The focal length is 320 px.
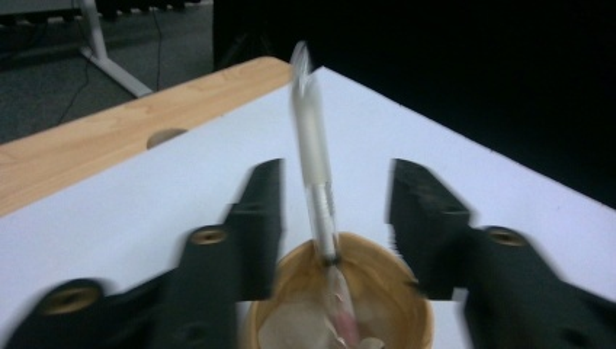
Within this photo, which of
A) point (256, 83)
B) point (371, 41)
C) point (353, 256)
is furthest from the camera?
point (371, 41)

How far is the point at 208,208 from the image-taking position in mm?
235

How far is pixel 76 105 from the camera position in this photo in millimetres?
1222

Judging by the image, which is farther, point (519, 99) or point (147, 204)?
point (519, 99)

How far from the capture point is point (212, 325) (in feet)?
0.16

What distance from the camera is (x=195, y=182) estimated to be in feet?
0.82

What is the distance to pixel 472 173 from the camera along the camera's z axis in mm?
339

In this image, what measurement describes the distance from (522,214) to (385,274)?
240 mm

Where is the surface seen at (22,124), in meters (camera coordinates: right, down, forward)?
(-0.996, -0.175, 1.095)

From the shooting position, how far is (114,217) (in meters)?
0.21

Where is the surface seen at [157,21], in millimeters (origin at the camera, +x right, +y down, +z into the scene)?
(-913, -940, 1918)

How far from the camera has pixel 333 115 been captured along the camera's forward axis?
366 millimetres

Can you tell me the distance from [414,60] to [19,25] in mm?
1873

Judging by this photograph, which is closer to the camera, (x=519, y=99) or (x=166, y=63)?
(x=519, y=99)

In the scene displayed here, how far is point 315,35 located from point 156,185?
0.95 meters

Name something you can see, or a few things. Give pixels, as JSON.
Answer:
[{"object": "clear pen", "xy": [313, 156]}]

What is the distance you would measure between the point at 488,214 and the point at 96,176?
13.29 inches

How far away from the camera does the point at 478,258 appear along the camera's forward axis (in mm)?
67
